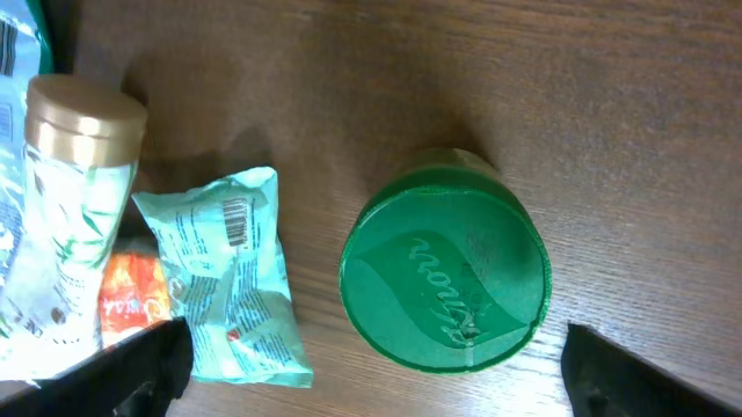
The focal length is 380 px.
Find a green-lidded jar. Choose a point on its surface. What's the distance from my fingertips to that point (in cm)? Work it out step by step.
Where the fingertips would meet: pixel (366, 345), depth ≈ 9.5 cm
Green-lidded jar: pixel (446, 270), depth ≈ 11.7 cm
Ahead = object depth − fingertip depth = 11.7 − 9.5 = 2.2 cm
Right of the fingertips ≈ 2.5 cm
Down from the fingertips ≈ -1.5 cm
Distance = √(ahead² + right² + down²) = √(2.2² + 2.5² + (-1.5)²) = 3.7 cm
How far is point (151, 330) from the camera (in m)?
0.08
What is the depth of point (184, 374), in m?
0.10
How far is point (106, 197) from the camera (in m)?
0.19
